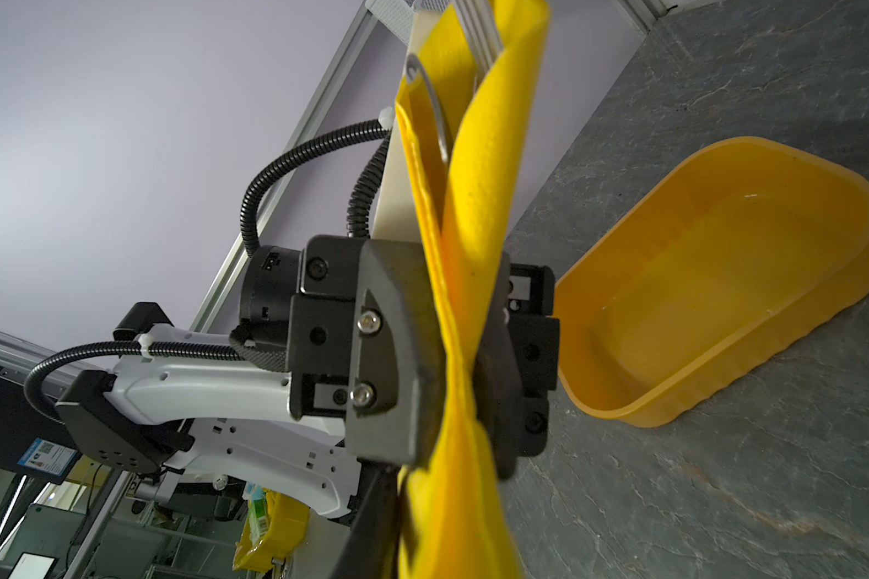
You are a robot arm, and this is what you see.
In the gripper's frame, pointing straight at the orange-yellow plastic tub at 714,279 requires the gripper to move down.
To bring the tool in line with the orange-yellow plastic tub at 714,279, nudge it right.
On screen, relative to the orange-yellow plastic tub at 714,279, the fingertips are lower.
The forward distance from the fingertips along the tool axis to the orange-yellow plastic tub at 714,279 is 24cm.
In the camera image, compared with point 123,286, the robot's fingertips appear lower.
